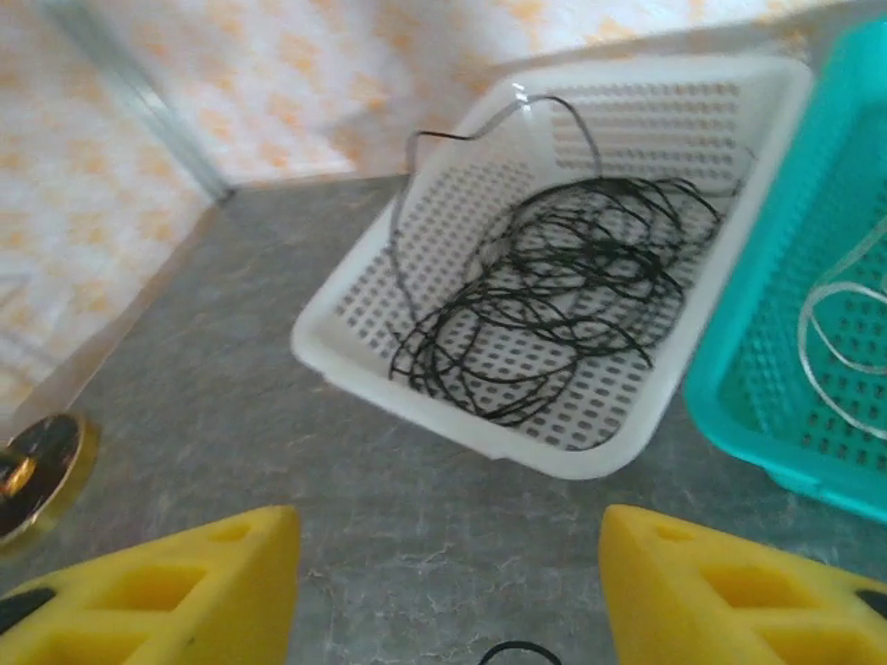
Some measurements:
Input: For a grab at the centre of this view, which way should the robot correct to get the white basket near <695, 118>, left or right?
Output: right
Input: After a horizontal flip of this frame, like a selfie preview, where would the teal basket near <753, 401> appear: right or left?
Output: left
